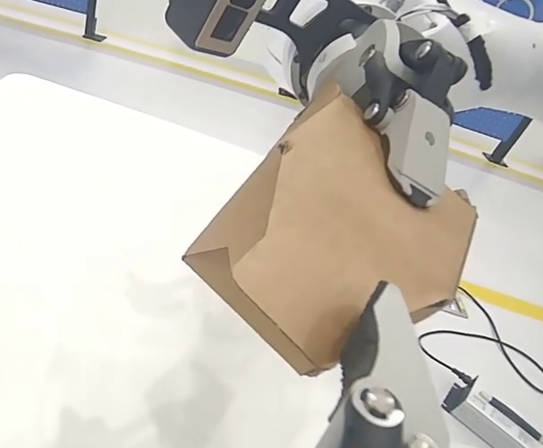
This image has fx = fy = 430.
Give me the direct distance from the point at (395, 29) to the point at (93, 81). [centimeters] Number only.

240.9

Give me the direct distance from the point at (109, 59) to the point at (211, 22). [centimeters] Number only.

281.0

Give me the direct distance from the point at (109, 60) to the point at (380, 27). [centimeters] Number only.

281.3

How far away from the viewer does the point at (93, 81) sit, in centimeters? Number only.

229.8

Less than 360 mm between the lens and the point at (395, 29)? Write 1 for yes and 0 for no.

1

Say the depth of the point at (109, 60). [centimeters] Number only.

266.5

